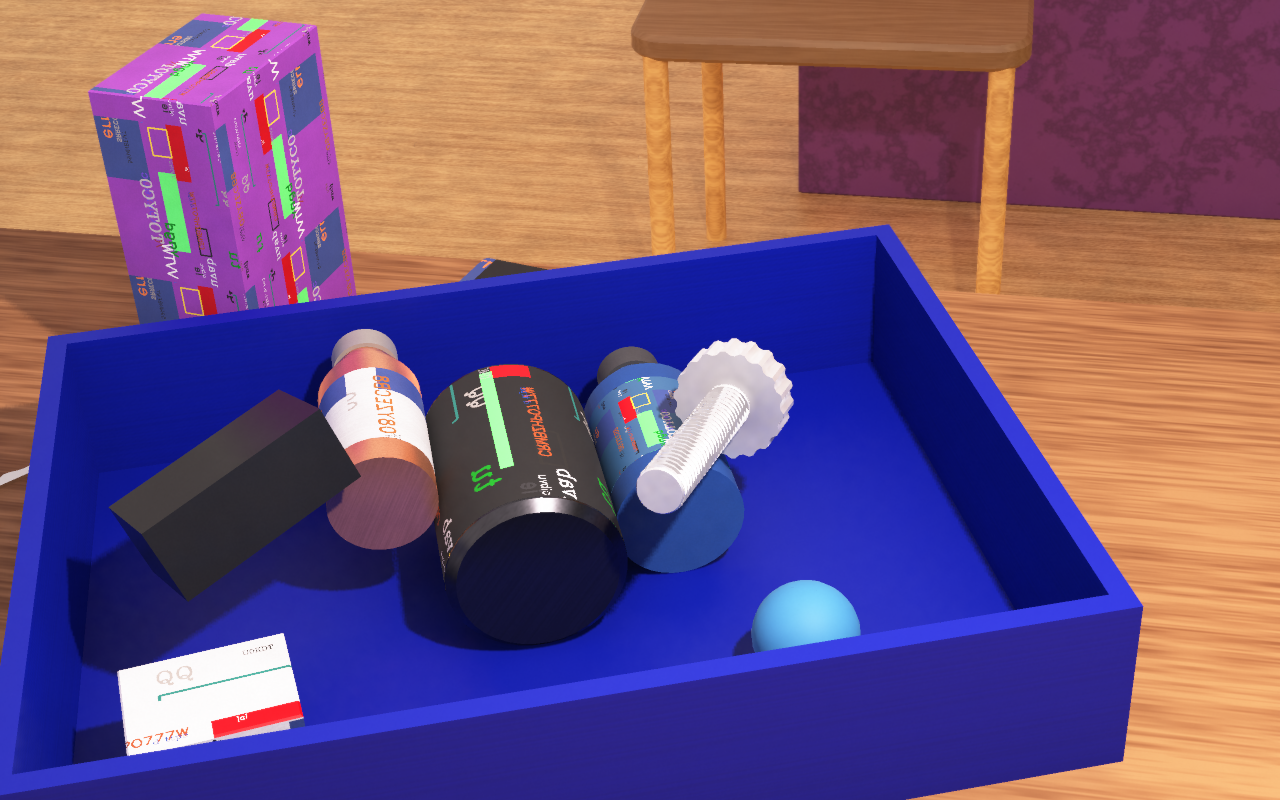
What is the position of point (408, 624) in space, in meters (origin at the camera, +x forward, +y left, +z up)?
(0.783, 0.097, -0.094)

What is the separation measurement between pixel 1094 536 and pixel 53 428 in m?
0.430

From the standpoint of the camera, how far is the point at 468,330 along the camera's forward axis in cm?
88.5

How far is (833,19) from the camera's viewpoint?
2063 millimetres

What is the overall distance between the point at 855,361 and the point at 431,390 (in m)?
0.213

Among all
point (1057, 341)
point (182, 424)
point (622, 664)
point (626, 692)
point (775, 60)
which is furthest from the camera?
point (775, 60)

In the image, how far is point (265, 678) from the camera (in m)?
0.688

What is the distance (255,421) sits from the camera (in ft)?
2.429

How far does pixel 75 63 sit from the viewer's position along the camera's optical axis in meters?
3.266

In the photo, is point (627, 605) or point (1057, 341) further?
point (1057, 341)

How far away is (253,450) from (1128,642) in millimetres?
333

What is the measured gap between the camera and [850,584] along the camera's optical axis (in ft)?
2.598

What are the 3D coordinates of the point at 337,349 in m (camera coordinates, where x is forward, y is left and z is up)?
(0.846, 0.137, 0.023)

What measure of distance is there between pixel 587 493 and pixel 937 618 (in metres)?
0.155

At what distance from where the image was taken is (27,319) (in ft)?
3.349

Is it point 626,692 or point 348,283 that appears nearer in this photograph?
point 626,692

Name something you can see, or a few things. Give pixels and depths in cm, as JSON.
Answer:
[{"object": "block", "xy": [235, 492], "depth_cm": 70.9}, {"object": "bolt", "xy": [721, 412], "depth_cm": 75.1}]

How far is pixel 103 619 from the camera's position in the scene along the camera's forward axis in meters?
0.795
